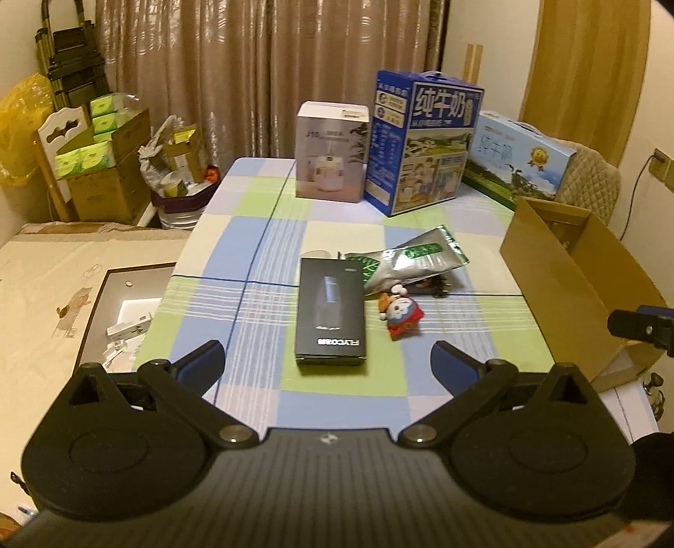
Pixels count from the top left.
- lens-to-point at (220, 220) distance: 22.4 inches
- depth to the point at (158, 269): 28.2 inches
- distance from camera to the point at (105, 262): 33.0 inches
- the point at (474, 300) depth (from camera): 18.1 inches
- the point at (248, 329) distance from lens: 15.6 inches
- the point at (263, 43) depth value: 46.5 inches
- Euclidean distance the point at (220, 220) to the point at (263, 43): 45.0 inches
